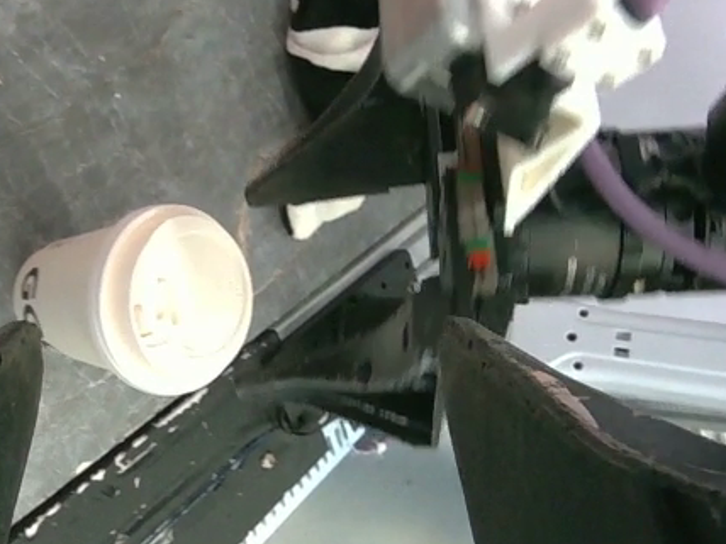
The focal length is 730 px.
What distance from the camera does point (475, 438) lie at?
0.132 m

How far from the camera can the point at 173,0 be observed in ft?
1.550

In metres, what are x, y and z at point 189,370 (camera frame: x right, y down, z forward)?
(-0.080, 0.045, 0.330)

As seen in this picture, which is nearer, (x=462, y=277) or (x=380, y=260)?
(x=462, y=277)

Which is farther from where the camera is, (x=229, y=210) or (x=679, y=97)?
(x=679, y=97)

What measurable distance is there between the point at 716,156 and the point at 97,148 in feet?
1.094

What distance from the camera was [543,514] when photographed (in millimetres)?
104

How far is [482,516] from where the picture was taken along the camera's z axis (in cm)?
12.9

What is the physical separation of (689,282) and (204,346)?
0.659 ft

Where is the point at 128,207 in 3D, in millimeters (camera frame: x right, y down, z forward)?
(-147, -40, 442)

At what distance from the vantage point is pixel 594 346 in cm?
48.3

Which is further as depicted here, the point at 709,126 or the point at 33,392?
the point at 709,126

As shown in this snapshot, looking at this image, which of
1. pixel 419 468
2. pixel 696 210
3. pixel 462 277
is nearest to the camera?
pixel 462 277

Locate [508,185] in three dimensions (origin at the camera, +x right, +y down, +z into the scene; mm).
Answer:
(38, -24, 206)

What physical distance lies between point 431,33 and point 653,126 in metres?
0.613

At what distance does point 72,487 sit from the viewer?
16.16 inches

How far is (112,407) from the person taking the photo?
431mm

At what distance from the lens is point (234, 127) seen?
0.517m

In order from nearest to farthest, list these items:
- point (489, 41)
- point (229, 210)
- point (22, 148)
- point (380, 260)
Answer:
point (489, 41) → point (22, 148) → point (229, 210) → point (380, 260)

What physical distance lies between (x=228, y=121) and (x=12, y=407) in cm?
41.2

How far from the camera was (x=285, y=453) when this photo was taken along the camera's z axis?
54.6cm

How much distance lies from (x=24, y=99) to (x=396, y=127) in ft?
0.755

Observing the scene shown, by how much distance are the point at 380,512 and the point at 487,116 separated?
1.722 feet
